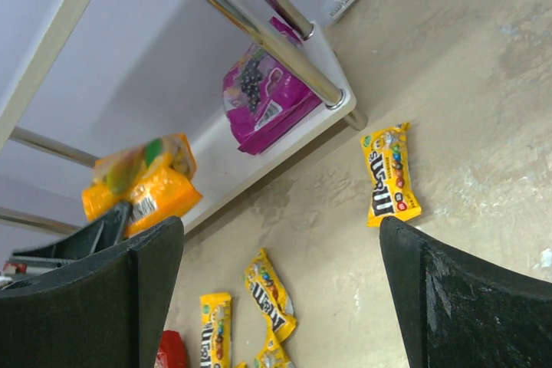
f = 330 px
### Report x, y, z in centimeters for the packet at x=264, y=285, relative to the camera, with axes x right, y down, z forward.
(-2.9, 13.1, 45.4)

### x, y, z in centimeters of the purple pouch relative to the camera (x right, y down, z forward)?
(-2.2, -11.8, 43.8)

